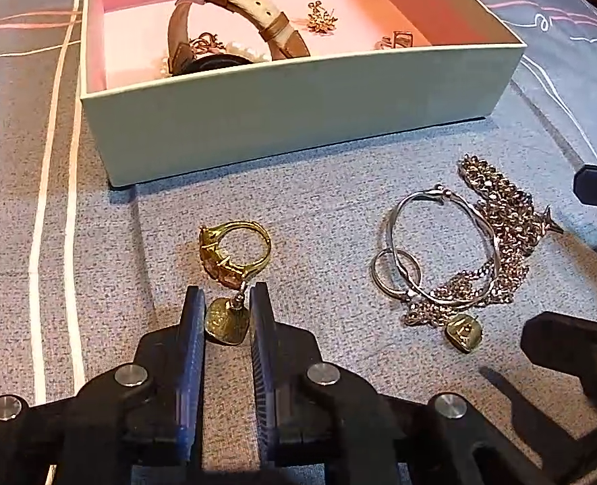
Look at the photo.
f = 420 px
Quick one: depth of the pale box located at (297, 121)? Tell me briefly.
About 6.1 in from the camera.

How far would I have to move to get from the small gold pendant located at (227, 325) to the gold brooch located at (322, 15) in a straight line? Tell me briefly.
~7.5 in

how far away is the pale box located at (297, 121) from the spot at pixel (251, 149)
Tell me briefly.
Approximately 0.8 in.

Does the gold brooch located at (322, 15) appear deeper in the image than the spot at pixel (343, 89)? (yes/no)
yes

